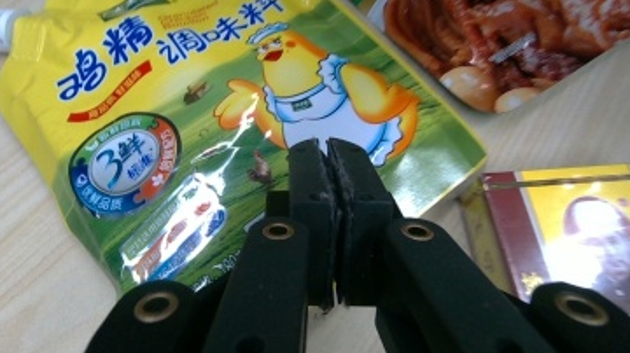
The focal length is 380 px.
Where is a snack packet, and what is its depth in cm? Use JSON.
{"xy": [191, 62], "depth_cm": 15.3}
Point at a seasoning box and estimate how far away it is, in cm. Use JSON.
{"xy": [562, 222], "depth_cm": 11.3}
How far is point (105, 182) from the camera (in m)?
0.132
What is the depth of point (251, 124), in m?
0.136
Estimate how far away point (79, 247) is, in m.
0.144
